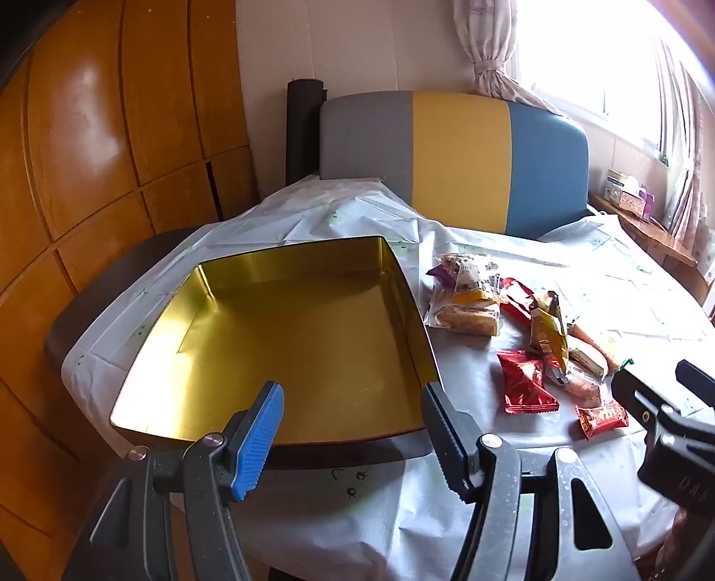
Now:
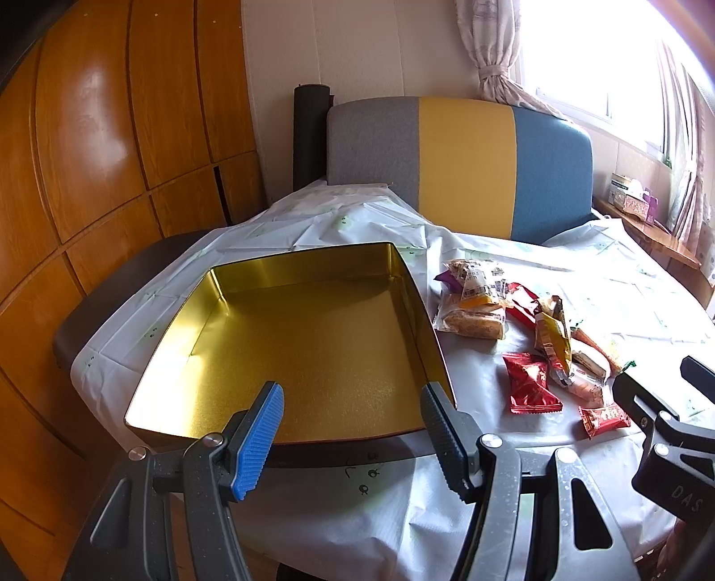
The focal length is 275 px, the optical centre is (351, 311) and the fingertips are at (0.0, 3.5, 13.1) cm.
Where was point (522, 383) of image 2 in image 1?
[517, 382]
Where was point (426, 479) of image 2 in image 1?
[417, 482]
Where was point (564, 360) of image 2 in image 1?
[561, 357]
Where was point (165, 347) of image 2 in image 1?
[152, 344]
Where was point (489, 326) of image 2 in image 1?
[483, 322]
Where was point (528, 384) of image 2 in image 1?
[524, 382]
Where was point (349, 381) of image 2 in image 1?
[338, 379]
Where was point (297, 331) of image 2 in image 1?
[285, 328]
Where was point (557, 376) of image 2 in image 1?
[553, 374]
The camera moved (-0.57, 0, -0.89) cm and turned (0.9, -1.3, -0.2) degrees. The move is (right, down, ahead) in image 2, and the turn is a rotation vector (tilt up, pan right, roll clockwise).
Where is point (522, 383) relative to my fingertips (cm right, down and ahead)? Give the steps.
Same point in image 1: (517, 382)
Lens distortion: too large to triangulate
Depth by eye ≈ 20.2 cm
Right of the camera ≈ 15.1 cm
Down from the camera ≈ 6.3 cm
Offset = (right, down, depth) − fingertips = (15.1, 6.3, 20.2) − (0.0, 3.5, 13.1) = (15.1, 2.8, 7.1) cm
Is that point where the fingertips would close? no
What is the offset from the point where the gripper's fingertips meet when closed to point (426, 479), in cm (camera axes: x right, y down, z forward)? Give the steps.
Same point in image 1: (417, 482)
Lens distortion: too large to triangulate
Depth by eye ≈ 17.2 cm
Right of the camera ≈ 5.6 cm
Down from the camera ≈ 12.5 cm
Offset = (right, down, depth) − fingertips = (5.6, 12.5, 17.2) − (0.0, 3.5, 13.1) = (5.6, 9.0, 4.1) cm
Is that point where the fingertips would close? no
